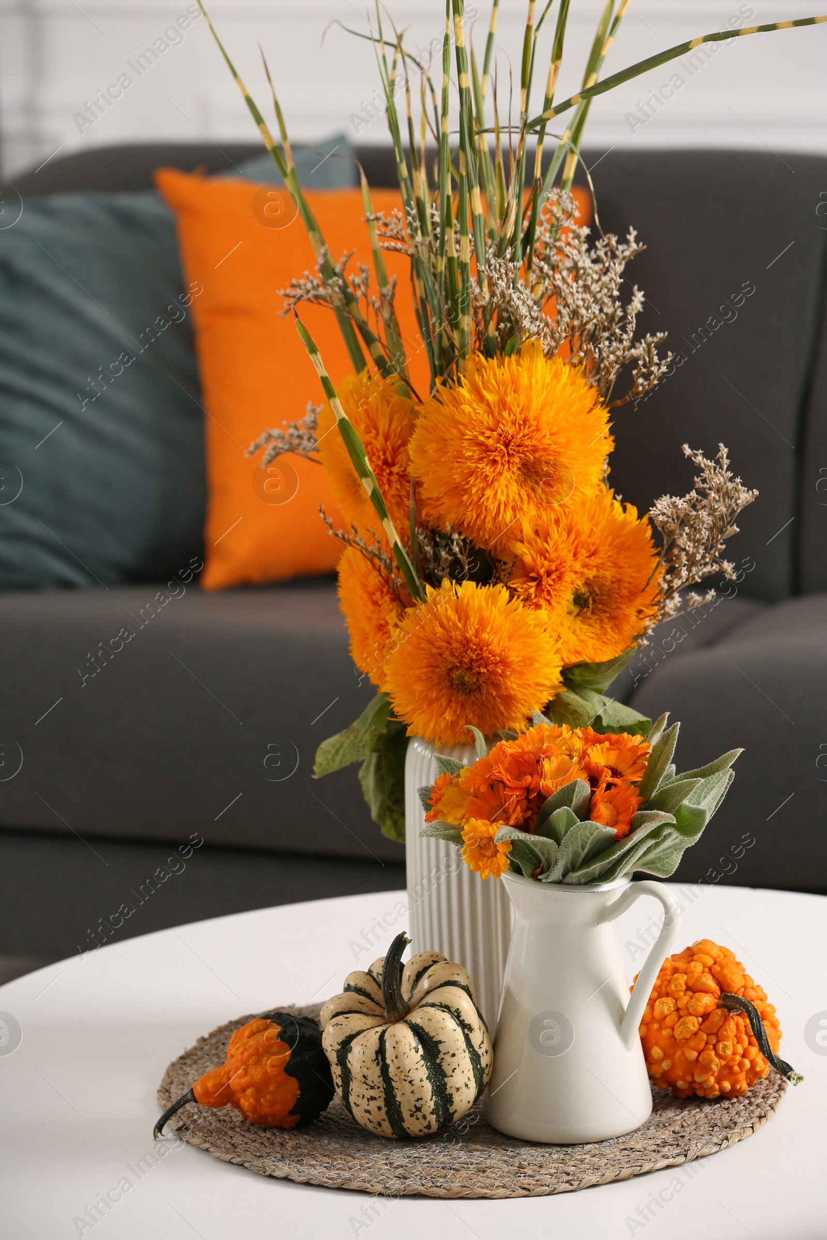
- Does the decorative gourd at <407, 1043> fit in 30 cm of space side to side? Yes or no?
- yes
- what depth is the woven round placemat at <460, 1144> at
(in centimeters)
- It's roughly 104.3 cm from the lens.
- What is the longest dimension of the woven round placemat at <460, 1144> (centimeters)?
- Best guess, 33.9 cm.
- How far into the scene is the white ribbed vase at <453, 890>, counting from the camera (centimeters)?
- I'd say 115.7 cm.
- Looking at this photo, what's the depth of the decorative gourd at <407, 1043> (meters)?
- That's 1.023 m.
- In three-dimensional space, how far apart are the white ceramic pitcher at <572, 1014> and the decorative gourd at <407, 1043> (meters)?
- About 0.096 m.
